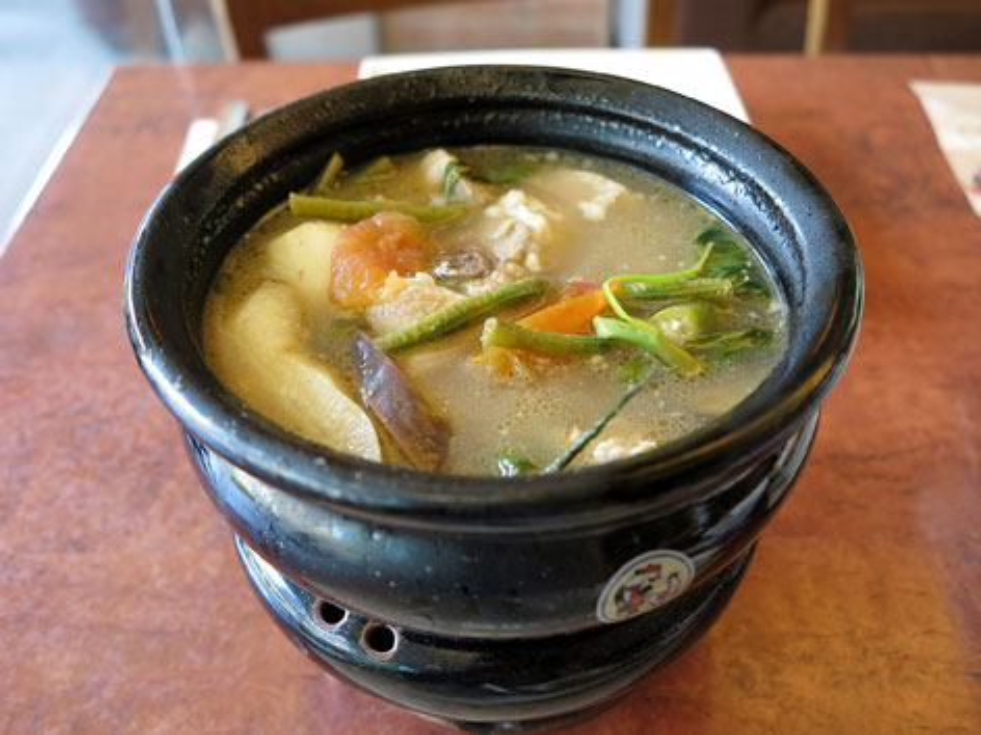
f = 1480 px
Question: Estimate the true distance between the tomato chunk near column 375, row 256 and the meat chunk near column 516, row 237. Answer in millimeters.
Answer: 52 millimetres

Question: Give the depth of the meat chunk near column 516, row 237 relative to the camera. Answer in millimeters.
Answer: 519 millimetres

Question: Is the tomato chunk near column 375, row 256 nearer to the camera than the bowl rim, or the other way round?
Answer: the bowl rim

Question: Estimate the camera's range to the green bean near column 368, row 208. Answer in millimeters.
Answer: 516 millimetres

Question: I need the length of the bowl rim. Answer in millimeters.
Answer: 182 millimetres

